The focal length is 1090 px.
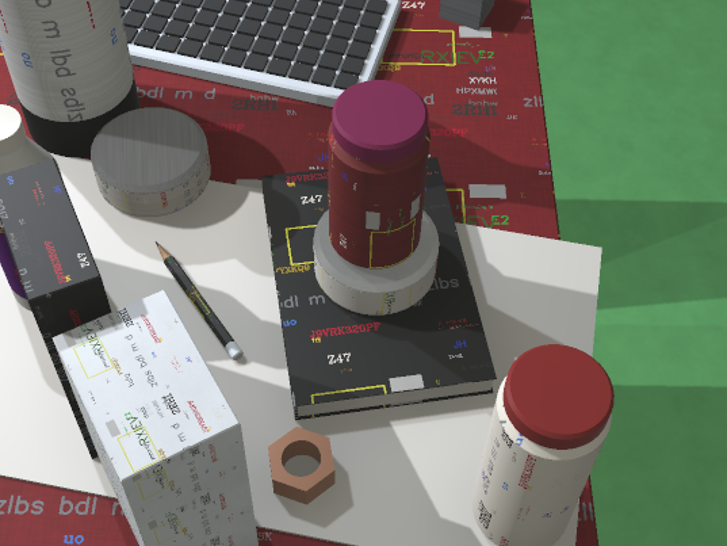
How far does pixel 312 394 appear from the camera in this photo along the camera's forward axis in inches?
27.63

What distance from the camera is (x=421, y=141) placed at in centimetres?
63.4

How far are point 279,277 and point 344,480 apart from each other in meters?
0.151

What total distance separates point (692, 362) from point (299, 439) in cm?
125.7

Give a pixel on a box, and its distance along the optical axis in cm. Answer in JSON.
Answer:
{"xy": [163, 438], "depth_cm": 52.8}

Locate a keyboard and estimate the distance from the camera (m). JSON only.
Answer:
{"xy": [248, 25], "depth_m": 0.910}

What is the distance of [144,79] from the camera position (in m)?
0.894

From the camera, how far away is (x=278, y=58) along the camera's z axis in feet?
2.910

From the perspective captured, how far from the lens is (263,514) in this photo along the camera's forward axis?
2.213 feet

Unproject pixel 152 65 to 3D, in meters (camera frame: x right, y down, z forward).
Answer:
(-0.174, -0.170, 0.896)

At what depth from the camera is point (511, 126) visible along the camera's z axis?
872 millimetres

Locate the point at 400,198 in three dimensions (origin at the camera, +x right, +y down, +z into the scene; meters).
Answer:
(0.022, -0.045, 0.656)

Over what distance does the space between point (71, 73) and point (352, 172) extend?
0.828 feet

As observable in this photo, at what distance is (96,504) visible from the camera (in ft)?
2.227

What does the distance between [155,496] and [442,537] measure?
0.203m

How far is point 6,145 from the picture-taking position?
638mm
